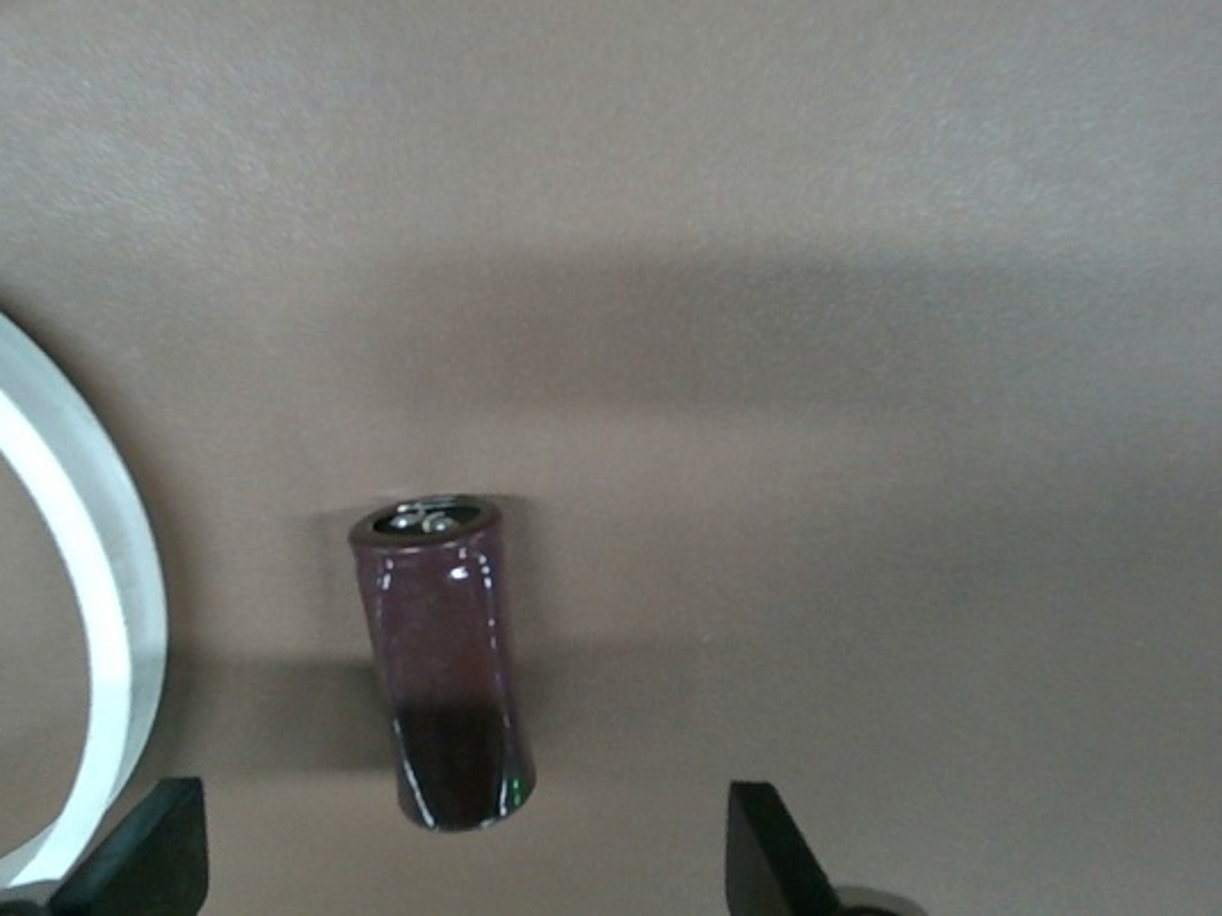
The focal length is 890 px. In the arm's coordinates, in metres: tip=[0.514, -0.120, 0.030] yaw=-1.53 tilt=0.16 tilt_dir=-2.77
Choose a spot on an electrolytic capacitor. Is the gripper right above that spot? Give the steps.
Electrolytic capacitor: pixel (448, 661)
Where the gripper would land: (465, 798)
Gap right in the image ≈ -0.002 m
Gap up in the image ≈ 0.029 m
Image right, in the arm's axes = (cos(yaw), sin(yaw)) = (cos(-1.53), sin(-1.53)) = (0.041, -0.999)
Image up, in the arm's axes = (-sin(yaw), cos(yaw)) = (0.999, 0.041)
Move = gap right * image right + gap up * image up = -0.002 * (0.041, -0.999) + 0.029 * (0.999, 0.041) = (0.029, 0.003) m
Target = tip + move = (0.514, -0.120) + (0.029, 0.003) = (0.543, -0.117) m
Length of the move = sqrt(0.029^2 + 0.003^2) = 0.029 m
Lined up (within 0.02 m)? 0.029 >= 0.02, so no
